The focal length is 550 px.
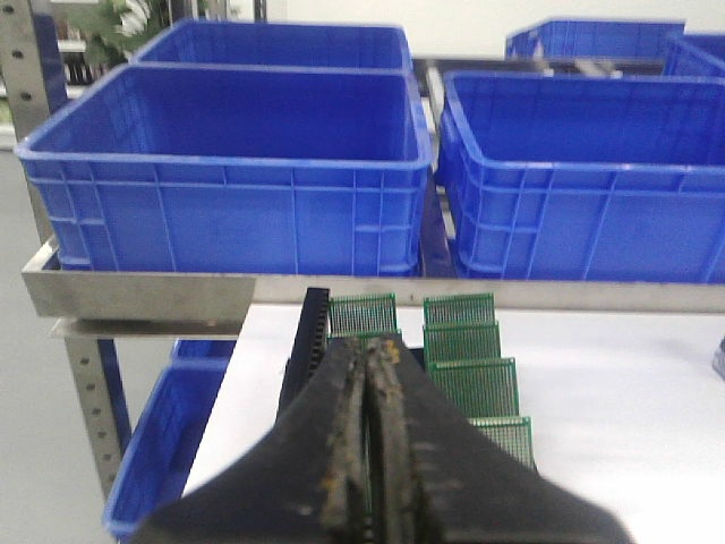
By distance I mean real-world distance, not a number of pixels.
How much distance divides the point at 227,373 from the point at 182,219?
0.176 m

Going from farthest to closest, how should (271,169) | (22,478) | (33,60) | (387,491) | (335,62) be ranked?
(22,478) → (335,62) → (33,60) → (271,169) → (387,491)

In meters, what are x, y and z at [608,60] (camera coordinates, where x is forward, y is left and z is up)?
(1.449, -0.635, 0.481)

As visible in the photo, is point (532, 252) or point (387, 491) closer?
point (387, 491)

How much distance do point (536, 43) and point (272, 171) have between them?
156.4cm

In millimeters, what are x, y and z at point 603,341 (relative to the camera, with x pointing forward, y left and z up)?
(592, -254, -100)

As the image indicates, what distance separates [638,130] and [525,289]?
0.388 metres

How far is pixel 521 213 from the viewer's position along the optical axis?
59.3 cm

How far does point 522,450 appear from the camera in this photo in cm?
34.1

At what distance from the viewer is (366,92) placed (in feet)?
2.686

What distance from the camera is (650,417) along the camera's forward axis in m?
0.491

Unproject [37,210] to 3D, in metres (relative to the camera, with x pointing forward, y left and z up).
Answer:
(0.711, 0.413, 0.046)

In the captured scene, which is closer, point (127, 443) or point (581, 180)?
point (581, 180)

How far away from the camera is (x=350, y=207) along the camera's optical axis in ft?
1.926

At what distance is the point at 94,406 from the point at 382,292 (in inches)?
21.30

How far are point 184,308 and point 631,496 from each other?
0.487 meters

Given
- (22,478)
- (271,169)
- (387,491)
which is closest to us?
(387,491)

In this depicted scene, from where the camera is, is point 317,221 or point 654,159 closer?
point 317,221

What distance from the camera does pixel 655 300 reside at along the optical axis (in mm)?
646

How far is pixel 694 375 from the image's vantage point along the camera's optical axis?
0.543 m

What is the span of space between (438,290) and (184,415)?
2.188 feet

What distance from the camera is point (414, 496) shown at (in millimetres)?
72

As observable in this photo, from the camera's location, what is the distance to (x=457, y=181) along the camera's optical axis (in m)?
0.687
